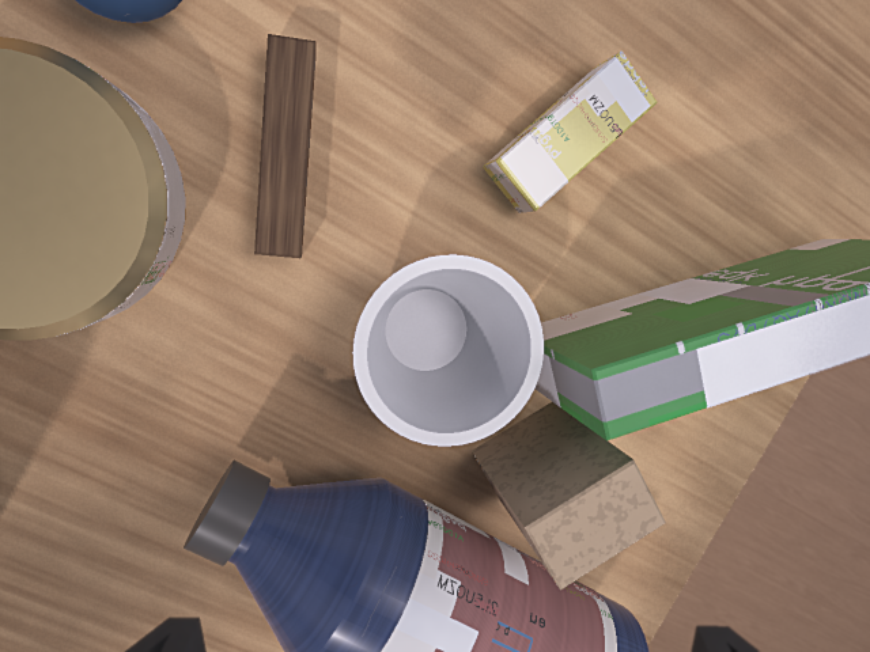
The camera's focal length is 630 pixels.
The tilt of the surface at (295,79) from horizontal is 0 deg.
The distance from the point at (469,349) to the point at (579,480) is 6 cm.
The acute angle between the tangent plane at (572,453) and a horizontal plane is 90 deg.
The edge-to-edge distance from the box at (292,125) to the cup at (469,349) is 3 cm.
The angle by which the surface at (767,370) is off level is 0 deg.
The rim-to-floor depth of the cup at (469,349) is 5 cm.
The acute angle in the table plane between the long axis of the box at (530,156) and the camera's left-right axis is 41 deg.
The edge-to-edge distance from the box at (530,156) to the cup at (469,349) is 3 cm.
